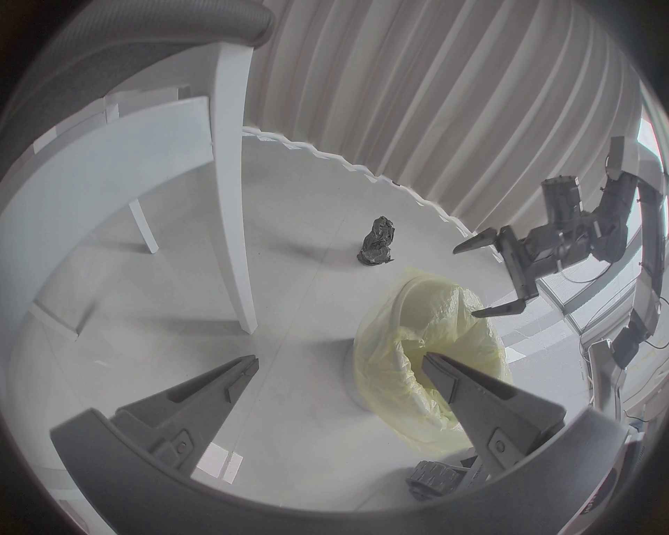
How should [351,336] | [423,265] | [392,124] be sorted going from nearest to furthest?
[351,336], [423,265], [392,124]

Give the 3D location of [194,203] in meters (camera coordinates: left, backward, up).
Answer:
(0.496, -0.518, 0.228)

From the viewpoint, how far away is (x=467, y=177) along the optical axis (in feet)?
2.664

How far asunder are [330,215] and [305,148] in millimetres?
708

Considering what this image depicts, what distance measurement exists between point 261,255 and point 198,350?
0.289 meters

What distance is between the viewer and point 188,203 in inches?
20.05

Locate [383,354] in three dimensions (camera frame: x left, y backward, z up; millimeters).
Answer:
(-52, -180, -94)

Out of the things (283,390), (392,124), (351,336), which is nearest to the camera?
(283,390)

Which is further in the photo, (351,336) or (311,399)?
(351,336)

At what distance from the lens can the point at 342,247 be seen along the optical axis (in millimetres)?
597

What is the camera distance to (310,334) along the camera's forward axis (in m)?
0.404

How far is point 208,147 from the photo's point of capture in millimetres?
78

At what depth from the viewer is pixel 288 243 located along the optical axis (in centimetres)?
54.1

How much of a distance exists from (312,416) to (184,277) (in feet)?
1.451

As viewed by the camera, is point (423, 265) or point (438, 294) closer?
point (438, 294)

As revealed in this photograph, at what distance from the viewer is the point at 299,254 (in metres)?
0.529

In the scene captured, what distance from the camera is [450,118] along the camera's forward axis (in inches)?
26.54

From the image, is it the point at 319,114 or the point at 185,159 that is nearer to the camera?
the point at 185,159

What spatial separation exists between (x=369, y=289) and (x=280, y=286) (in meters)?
0.256

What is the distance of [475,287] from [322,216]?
2.422 feet

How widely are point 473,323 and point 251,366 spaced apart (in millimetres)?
309

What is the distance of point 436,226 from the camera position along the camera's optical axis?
2.965 feet

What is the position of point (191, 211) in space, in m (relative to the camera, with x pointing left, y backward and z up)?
(0.481, -0.495, 0.189)
